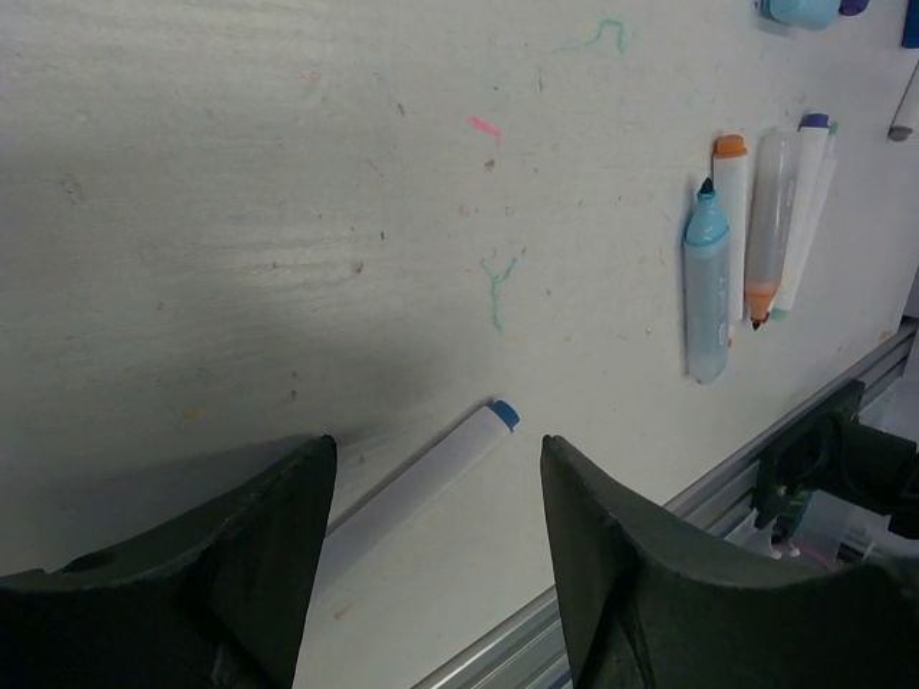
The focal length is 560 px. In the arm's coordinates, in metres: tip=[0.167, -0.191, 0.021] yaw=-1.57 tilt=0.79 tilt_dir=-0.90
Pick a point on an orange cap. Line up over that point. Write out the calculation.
Orange cap: pixel (728, 147)
Where the gripper would land: (392, 409)
Error right in the image ≈ 0.167 m
Error up in the image ≈ 0.070 m
Image right, in the arm's axes = (cos(yaw), sin(yaw)) = (cos(-1.57), sin(-1.57)) = (0.001, -1.000)
Image up, in the arm's axes = (-sin(yaw), cos(yaw)) = (1.000, 0.001)
Move = error right × image right + error up × image up = 0.167 × (0.001, -1.000) + 0.070 × (1.000, 0.001) = (0.070, -0.167) m
New position = tip + move = (0.167, -0.191) + (0.070, -0.167) = (0.237, -0.358) m
Length of the move = √(0.070² + (-0.167)²) = 0.181 m
Already lined up (within 0.02 m)? 0.181 ≥ 0.02, so no
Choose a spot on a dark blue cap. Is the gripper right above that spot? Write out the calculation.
Dark blue cap: pixel (814, 118)
Where the gripper would land: (392, 409)
Error right in the image ≈ 0.258 m
Error up in the image ≈ 0.083 m
Image right, in the arm's axes = (cos(yaw), sin(yaw)) = (cos(-1.57), sin(-1.57)) = (0.001, -1.000)
Image up, in the arm's axes = (-sin(yaw), cos(yaw)) = (1.000, 0.001)
Move = error right × image right + error up × image up = 0.258 × (0.001, -1.000) + 0.083 × (1.000, 0.001) = (0.083, -0.258) m
New position = tip + move = (0.167, -0.191) + (0.083, -0.258) = (0.250, -0.449) m
Length of the move = √(0.083² + (-0.258)²) = 0.271 m
Lined up (within 0.02 m)? 0.271 ≥ 0.02, so no
